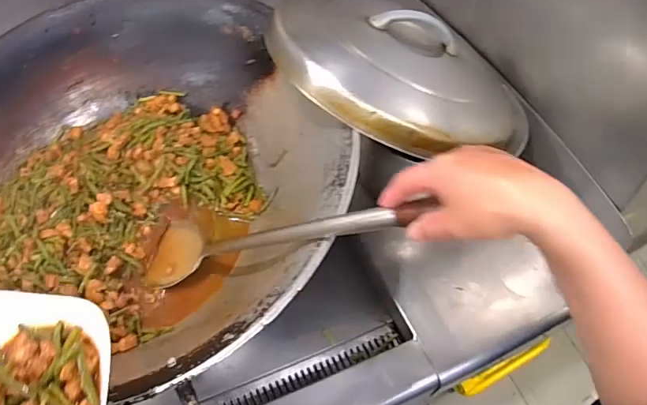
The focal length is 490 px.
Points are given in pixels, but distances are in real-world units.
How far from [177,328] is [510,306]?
1.729ft

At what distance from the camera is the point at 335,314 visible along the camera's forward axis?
2.591 feet

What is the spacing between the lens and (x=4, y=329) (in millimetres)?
330

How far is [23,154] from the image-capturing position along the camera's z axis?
72.3cm

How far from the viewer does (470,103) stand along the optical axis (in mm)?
657

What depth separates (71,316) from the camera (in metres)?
0.33

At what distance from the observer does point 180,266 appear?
2.007 ft

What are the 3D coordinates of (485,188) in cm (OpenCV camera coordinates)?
(11.5, -1.2, 33.4)

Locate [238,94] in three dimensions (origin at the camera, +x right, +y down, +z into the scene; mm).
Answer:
(-139, -181, 778)

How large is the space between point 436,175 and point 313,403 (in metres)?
0.43

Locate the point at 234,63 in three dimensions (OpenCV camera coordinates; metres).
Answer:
(-0.146, -0.232, 0.774)

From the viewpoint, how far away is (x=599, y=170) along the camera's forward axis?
0.69 m

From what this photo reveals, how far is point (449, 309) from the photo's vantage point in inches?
29.39

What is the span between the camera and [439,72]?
2.168 ft
